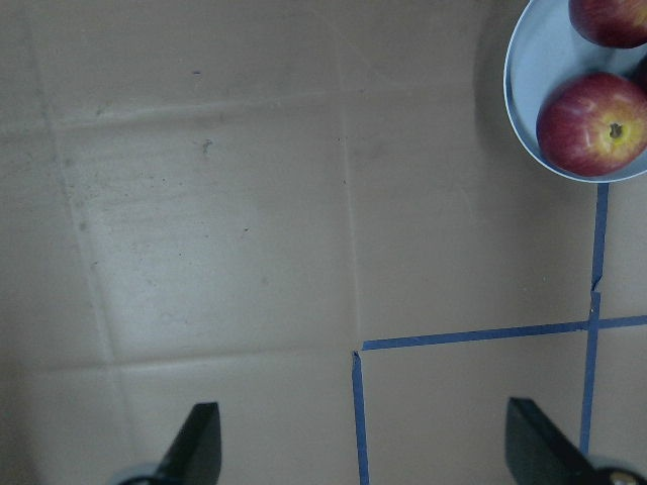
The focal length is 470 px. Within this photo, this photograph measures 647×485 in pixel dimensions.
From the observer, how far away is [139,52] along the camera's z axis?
39.0cm

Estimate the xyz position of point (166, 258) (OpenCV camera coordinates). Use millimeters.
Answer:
(-153, 18, 438)

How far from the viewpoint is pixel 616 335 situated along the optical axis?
0.469m

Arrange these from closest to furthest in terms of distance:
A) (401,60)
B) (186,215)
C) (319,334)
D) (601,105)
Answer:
(601,105), (401,60), (186,215), (319,334)

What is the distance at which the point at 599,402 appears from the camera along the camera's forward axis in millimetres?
489

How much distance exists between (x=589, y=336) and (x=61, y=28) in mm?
562

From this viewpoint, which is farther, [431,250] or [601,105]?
[431,250]

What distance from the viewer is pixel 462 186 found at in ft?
1.395

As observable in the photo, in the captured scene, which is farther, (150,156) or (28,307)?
(28,307)

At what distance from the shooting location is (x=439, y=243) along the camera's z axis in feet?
1.442

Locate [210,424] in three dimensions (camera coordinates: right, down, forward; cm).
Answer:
(-3.4, 5.3, 13.4)

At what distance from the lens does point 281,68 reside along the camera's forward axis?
1.298 ft

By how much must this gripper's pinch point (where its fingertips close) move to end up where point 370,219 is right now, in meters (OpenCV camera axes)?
(0.027, -0.078, 0.273)

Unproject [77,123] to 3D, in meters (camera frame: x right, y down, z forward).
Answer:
(-0.219, -0.100, 0.404)

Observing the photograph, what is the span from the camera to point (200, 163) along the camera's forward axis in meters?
0.416

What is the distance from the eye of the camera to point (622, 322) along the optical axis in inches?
18.32

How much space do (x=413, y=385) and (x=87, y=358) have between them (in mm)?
329

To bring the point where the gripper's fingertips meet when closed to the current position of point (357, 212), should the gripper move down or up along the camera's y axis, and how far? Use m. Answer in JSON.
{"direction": "up", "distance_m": 0.085}

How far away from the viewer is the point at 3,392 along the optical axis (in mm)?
473

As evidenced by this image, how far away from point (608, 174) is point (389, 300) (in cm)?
21.4

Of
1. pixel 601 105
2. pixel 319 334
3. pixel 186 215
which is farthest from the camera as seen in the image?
pixel 319 334

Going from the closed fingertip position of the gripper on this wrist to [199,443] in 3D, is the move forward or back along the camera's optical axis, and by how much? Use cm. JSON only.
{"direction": "back", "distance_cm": 3.7}

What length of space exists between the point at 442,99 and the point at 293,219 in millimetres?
169

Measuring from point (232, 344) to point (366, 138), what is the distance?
23.8cm

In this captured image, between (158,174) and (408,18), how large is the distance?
254 mm

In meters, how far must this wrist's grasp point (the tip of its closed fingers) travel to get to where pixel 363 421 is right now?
0.356

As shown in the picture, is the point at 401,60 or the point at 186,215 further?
the point at 186,215
